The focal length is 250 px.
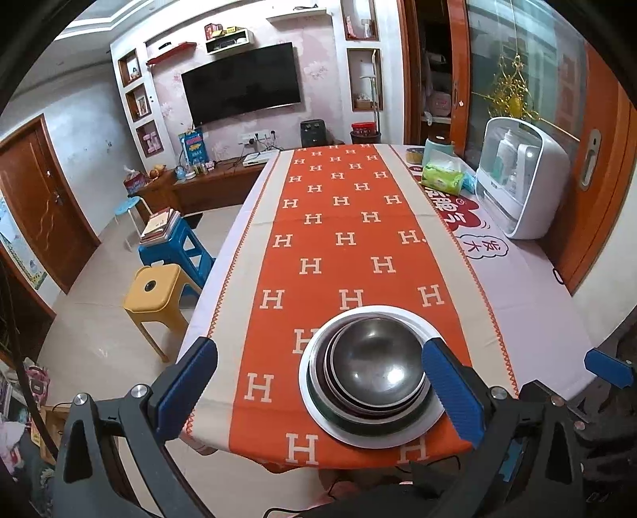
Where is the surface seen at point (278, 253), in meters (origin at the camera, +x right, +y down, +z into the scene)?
(-0.087, -0.038, 0.545)

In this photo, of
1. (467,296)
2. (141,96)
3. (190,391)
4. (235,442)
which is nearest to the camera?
(190,391)

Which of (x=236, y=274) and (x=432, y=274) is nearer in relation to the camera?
(x=432, y=274)

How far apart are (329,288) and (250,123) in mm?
2224

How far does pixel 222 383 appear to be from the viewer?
342mm

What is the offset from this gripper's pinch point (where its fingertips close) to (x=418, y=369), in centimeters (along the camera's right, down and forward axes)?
(11.3, 7.7, 11.4)

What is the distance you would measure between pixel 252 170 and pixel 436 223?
1.823 metres

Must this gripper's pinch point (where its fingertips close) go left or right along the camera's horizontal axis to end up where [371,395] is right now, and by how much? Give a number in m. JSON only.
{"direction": "right", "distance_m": 0.057}

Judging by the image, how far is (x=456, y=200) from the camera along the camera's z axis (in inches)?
25.16

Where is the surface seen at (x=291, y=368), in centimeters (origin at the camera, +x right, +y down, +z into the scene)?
(-4.0, 15.1, 35.4)

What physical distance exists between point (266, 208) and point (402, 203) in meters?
0.391

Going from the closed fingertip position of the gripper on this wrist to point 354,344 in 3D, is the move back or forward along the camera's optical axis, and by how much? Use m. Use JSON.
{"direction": "forward", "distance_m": 0.142}

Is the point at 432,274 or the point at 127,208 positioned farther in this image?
the point at 127,208

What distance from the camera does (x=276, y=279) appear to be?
491 millimetres

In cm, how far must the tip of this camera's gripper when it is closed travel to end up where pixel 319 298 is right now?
31.4

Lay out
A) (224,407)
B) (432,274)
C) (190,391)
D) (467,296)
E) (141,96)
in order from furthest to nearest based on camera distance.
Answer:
(141,96)
(432,274)
(467,296)
(224,407)
(190,391)

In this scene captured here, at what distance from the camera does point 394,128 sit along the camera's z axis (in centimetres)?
188.1

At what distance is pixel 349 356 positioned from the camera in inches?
10.40

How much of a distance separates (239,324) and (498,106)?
1080mm

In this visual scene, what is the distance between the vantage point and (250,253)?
0.557m

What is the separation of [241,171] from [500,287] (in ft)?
6.915

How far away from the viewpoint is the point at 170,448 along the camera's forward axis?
81.6 cm

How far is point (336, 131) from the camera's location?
6.711 ft

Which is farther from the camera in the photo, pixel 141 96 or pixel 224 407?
pixel 141 96

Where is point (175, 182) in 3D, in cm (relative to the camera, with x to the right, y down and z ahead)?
(-145.1, -89.8, 208.9)

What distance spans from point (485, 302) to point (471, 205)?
0.367 m

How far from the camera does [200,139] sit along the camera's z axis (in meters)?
2.035
